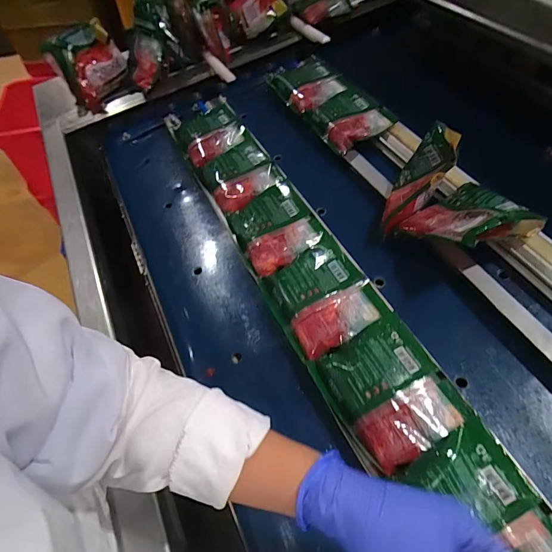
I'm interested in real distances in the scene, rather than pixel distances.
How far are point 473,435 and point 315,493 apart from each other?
0.692 ft

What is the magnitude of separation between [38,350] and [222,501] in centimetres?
16.9

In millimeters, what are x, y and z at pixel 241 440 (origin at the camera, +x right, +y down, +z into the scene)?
(-25, 118, 267)

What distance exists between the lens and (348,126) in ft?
2.145

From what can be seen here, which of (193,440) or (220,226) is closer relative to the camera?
(193,440)

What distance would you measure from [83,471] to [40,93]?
3.277 ft

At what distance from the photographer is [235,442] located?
26.7 centimetres

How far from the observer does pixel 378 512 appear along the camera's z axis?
24.3 centimetres

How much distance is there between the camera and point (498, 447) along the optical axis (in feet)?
1.185

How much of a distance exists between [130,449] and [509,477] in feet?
1.123

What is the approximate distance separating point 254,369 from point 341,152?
0.411 metres

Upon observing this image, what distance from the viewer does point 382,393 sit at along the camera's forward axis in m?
0.399

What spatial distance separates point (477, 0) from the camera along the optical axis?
3.724ft

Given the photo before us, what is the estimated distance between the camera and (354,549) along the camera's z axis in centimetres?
23.7

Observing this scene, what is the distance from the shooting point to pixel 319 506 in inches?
9.78

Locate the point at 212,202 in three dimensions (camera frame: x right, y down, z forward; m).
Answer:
(-0.109, -0.125, 0.634)

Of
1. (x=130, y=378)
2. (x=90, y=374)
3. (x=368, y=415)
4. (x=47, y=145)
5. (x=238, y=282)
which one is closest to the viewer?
(x=90, y=374)

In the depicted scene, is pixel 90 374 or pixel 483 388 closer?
pixel 90 374

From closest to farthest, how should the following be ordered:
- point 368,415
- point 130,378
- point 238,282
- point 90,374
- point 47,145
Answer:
point 90,374 < point 130,378 < point 368,415 < point 238,282 < point 47,145

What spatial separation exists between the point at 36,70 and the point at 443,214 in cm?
161.1

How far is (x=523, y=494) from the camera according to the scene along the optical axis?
1.115ft

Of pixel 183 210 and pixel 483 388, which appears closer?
pixel 483 388

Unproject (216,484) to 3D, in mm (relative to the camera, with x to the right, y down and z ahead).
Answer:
(-43, 148, 264)
